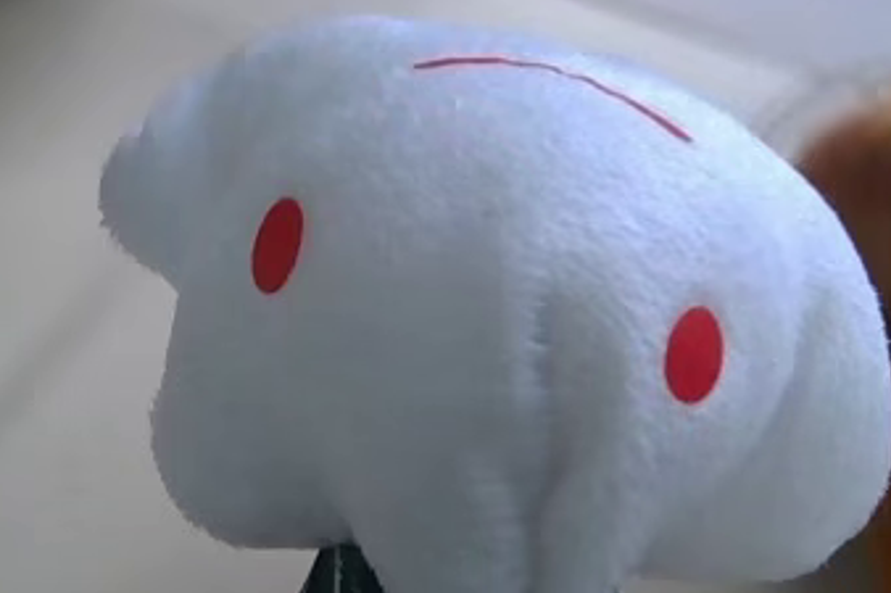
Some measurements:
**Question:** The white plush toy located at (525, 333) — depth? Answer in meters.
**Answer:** 0.066 meters.

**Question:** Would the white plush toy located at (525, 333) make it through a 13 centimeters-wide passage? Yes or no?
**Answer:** Yes.

